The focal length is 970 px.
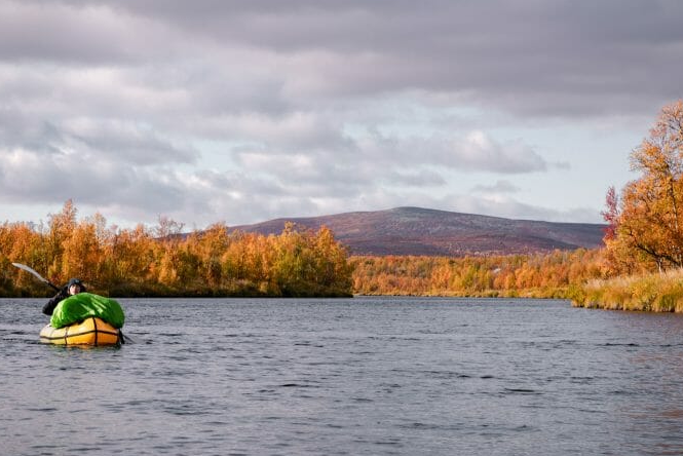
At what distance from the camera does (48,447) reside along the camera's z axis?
18786 millimetres

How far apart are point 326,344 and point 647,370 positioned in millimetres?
21924

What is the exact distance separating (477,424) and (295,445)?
509cm

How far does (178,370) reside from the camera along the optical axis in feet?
119

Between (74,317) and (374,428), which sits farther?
(74,317)

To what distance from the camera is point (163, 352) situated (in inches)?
1796

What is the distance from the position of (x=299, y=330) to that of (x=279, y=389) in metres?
42.2

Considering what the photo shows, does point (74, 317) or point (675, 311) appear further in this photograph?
point (675, 311)

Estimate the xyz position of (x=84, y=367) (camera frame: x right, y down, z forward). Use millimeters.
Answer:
(-9936, 5389, 37001)

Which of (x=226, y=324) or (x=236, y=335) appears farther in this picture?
(x=226, y=324)

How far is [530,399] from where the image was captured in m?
27.5

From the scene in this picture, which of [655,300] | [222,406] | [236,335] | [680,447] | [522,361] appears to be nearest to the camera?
[680,447]

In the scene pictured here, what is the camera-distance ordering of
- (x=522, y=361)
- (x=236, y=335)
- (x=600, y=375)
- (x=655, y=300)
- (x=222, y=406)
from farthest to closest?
(x=655, y=300) > (x=236, y=335) > (x=522, y=361) > (x=600, y=375) > (x=222, y=406)

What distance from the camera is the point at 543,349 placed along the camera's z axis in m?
49.2

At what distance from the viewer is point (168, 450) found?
728 inches

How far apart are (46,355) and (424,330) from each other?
1427 inches

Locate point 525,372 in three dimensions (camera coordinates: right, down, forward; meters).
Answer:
(6.83, 5.38, 36.23)

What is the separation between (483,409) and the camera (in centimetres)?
2521

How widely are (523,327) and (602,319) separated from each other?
649 centimetres

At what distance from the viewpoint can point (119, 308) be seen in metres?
48.6

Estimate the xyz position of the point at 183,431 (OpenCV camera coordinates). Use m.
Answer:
(-3.43, 4.42, 20.80)

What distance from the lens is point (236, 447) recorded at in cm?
1894

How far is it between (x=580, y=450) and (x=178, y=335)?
44721 millimetres
